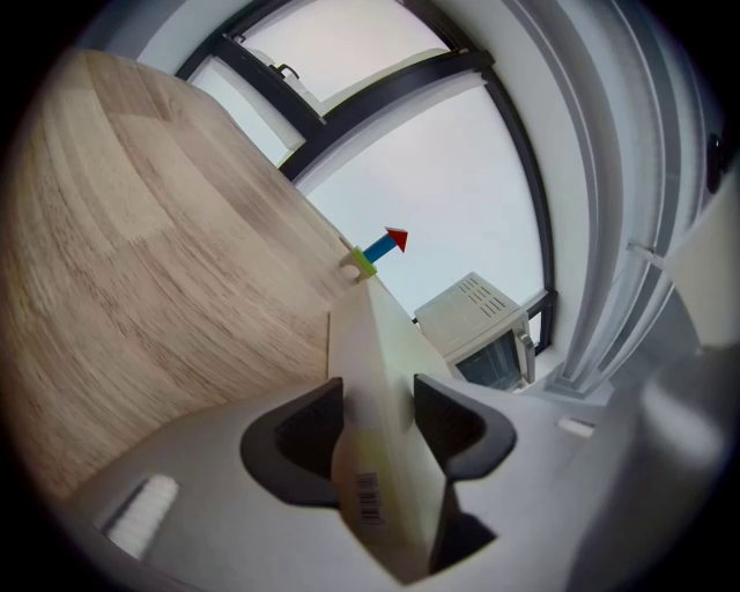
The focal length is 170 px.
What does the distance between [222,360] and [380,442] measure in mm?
92

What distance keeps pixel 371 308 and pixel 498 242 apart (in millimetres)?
1108

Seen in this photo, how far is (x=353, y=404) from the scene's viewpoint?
0.112 m

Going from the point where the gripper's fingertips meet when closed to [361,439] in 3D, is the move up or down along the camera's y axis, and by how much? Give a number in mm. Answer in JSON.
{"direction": "down", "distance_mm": 31}

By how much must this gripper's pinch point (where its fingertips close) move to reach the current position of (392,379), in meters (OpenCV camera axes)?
(0.006, 0.005, 0.001)

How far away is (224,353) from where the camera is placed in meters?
0.075

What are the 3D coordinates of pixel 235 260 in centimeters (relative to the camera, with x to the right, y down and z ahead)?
(-10.8, -2.7, 11.6)

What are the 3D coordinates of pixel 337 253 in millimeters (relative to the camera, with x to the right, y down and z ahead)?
(-72, -82, 344)

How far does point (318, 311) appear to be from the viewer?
0.179 meters

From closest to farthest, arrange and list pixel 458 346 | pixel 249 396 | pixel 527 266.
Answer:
pixel 249 396 → pixel 458 346 → pixel 527 266

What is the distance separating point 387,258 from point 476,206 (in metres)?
0.553

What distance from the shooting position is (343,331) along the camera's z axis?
6.01 inches

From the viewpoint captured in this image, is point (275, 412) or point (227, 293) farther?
point (227, 293)

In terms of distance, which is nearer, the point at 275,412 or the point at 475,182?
the point at 275,412

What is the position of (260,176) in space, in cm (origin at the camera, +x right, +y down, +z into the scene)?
(-19.5, -20.7, 23.9)

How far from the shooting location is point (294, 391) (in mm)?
72

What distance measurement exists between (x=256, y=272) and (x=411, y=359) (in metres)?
0.148

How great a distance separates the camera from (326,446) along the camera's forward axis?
70 mm

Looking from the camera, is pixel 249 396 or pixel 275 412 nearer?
pixel 275 412

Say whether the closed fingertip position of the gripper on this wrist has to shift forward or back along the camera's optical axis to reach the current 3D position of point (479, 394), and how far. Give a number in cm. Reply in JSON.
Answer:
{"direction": "back", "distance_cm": 4.9}

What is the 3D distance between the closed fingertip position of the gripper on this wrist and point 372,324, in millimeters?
40

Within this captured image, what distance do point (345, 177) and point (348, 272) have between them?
58.9 cm

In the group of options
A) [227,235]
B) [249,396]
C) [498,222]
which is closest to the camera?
[249,396]

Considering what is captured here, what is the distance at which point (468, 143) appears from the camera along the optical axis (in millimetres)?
615

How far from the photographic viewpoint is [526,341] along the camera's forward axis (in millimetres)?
322

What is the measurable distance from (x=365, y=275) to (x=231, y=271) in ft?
0.815

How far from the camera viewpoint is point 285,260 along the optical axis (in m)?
0.177
